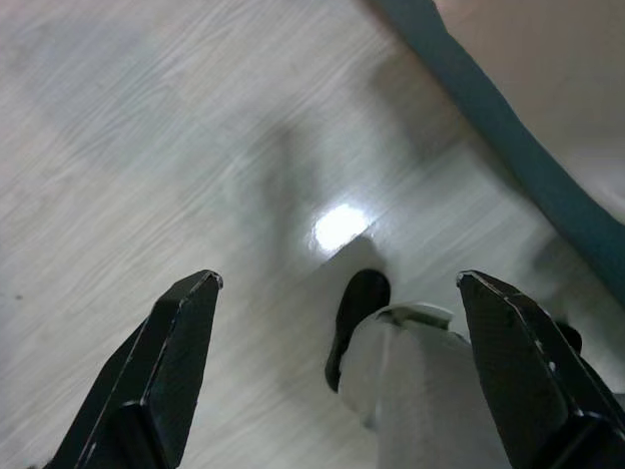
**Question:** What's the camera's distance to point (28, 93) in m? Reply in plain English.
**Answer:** That's 0.691 metres.

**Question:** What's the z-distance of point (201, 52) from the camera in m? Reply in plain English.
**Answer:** Close to 0.678 metres.

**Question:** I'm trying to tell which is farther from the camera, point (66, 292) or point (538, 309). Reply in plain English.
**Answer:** Point (66, 292).

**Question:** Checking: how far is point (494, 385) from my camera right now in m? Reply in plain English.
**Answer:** It's about 0.090 metres away.

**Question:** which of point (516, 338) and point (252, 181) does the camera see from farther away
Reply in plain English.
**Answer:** The farther one is point (252, 181).

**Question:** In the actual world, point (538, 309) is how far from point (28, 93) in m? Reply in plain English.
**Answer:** Around 0.845 metres, point to point.

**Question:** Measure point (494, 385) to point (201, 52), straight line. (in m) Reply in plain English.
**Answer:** roughly 0.714 metres

